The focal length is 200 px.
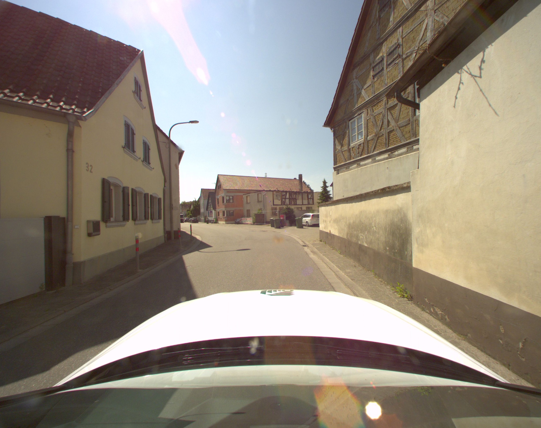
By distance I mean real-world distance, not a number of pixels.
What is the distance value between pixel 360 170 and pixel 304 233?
7531 millimetres

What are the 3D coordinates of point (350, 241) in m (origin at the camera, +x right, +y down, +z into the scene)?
(2.37, 0.87, 6.26)

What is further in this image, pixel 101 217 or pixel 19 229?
pixel 101 217

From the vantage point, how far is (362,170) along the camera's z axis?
9231 mm

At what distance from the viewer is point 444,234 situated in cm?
251

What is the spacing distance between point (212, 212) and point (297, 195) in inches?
944

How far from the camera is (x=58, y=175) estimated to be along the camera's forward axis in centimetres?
466

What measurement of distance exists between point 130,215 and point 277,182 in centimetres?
4287

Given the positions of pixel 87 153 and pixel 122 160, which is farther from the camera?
pixel 122 160

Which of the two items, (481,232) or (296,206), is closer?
(481,232)

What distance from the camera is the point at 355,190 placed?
31.6 ft

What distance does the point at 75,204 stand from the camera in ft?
15.8

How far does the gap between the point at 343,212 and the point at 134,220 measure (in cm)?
801

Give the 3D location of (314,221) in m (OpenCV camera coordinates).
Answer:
(4.35, 0.90, 21.87)

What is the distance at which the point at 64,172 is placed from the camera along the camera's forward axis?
15.5 feet

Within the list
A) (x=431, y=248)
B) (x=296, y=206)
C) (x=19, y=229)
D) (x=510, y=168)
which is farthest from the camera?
(x=296, y=206)

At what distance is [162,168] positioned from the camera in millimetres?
12068

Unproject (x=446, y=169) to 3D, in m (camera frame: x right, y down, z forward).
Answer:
(2.08, -0.52, 2.44)

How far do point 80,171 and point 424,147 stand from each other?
706 centimetres

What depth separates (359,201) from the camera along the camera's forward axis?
5.72m

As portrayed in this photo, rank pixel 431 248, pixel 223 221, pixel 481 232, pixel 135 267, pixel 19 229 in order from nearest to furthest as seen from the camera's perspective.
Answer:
pixel 481 232
pixel 431 248
pixel 19 229
pixel 135 267
pixel 223 221

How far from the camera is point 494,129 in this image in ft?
6.20

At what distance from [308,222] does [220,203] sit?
27479mm
